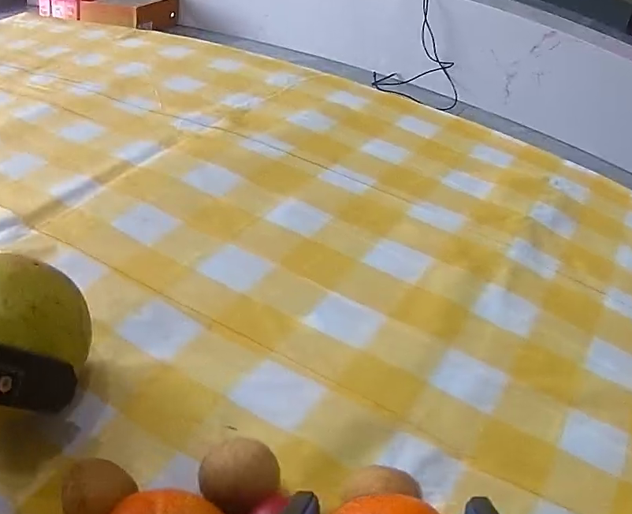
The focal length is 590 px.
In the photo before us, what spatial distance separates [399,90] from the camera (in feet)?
5.268

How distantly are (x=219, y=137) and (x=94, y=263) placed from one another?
0.480 feet

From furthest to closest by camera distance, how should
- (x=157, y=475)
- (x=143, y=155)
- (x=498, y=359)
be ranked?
(x=143, y=155) > (x=498, y=359) > (x=157, y=475)

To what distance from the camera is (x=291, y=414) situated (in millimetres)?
220

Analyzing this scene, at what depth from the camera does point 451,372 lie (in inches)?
9.69

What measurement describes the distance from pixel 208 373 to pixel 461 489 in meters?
0.109

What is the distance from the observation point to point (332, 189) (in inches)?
13.98

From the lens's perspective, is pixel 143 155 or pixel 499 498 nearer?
pixel 499 498

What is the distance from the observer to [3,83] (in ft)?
1.537

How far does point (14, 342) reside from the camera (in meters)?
0.181

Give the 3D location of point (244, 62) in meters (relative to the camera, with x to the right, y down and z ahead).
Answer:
(-0.068, -0.179, 0.520)

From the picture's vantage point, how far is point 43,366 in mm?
175

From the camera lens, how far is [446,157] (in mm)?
409

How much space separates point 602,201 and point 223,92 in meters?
0.301

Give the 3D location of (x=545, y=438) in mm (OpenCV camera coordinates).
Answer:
(94, 73, 220)

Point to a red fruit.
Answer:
[269,509]

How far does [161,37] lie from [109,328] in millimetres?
423

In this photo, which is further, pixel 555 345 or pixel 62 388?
pixel 555 345
